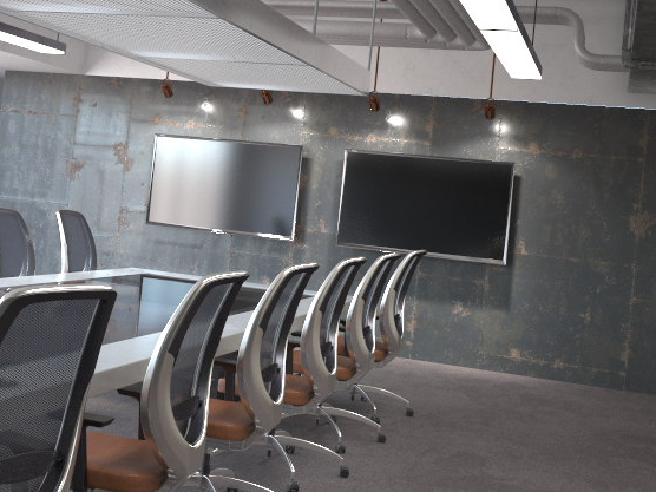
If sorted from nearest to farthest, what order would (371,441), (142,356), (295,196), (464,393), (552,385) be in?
(142,356), (371,441), (464,393), (552,385), (295,196)

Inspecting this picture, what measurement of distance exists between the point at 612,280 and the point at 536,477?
13.2 feet

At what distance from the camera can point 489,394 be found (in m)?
8.74

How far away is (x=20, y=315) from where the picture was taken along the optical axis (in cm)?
262

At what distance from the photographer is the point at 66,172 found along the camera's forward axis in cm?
1117

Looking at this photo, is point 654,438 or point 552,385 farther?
point 552,385

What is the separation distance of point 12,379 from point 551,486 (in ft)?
13.0

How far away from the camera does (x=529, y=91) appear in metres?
9.92

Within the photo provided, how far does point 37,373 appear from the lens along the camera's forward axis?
2.79 m

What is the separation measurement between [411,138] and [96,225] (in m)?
3.51

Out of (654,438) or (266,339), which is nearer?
(266,339)

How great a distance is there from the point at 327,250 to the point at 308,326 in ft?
16.9

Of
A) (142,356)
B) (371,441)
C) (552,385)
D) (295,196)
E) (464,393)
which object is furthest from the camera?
(295,196)

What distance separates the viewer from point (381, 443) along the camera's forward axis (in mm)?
6541

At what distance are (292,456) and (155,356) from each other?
2.64m

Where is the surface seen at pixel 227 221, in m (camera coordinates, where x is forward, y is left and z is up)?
(10.57, 1.02, 0.25)

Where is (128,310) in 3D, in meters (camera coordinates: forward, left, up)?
(5.56, 1.07, -0.35)

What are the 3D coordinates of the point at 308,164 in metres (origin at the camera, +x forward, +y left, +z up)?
(10.47, 0.20, 0.82)

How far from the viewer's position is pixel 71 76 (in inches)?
439

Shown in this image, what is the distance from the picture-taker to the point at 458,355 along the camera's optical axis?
10134 millimetres

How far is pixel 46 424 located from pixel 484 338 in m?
7.54

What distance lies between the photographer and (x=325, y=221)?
10442mm

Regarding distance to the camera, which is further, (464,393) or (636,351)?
(636,351)
